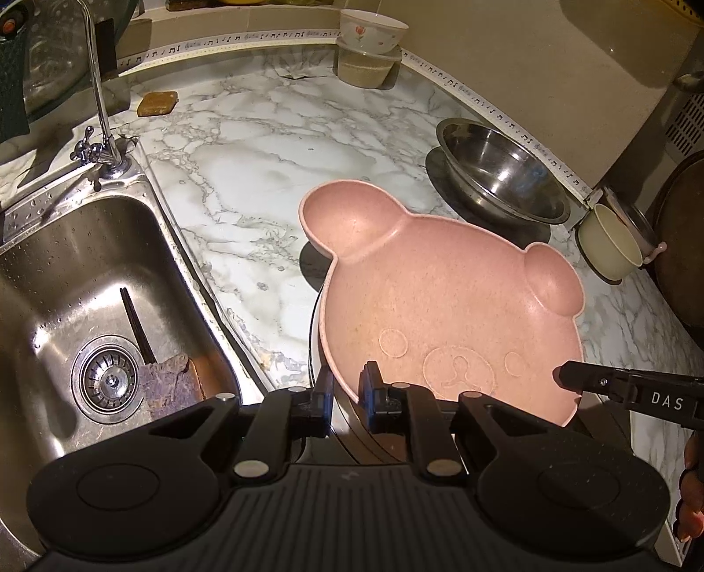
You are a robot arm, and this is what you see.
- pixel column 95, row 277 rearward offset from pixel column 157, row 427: 25.6 cm.
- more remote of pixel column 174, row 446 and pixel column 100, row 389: Pixel column 100, row 389.
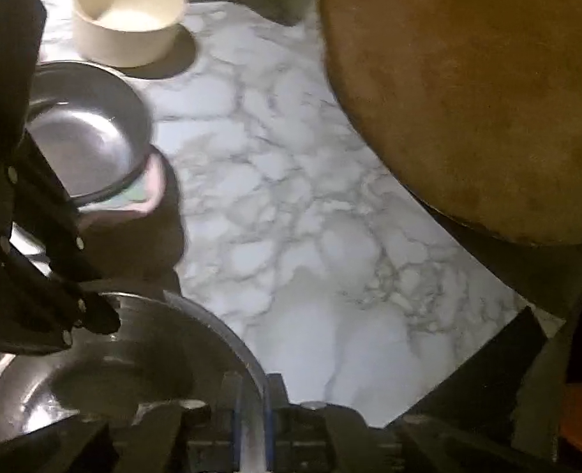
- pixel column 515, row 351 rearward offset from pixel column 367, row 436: 35.7 cm.
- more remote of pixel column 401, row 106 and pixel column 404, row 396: Pixel column 401, row 106.
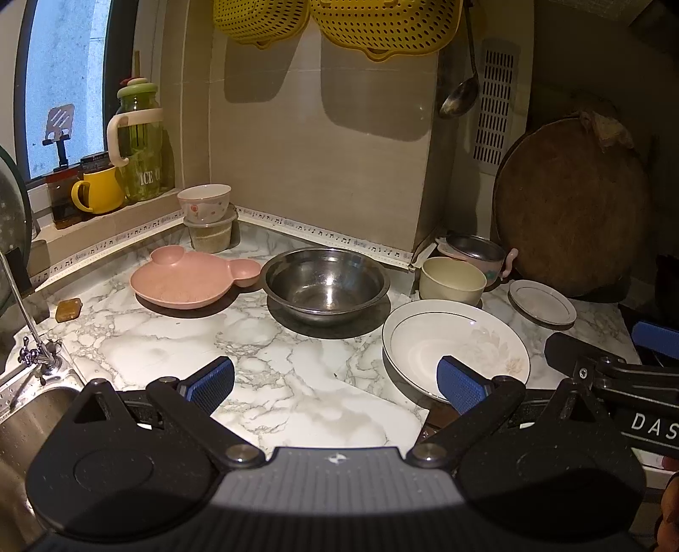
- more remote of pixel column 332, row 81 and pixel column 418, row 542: Pixel column 332, row 81.
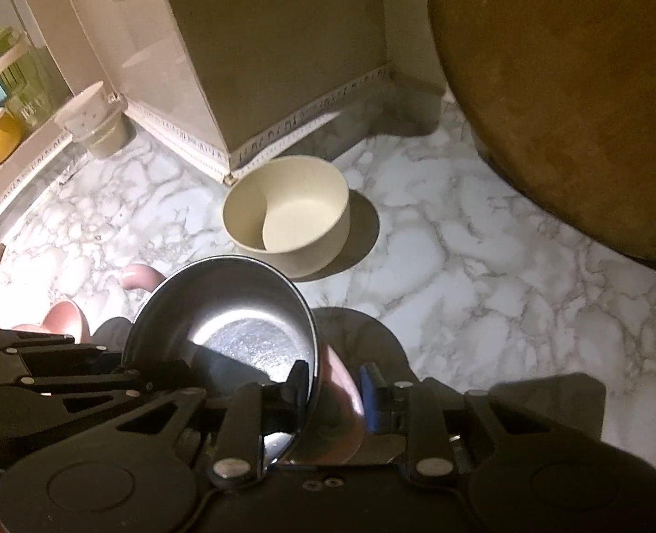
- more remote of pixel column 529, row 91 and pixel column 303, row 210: Pixel column 303, row 210.
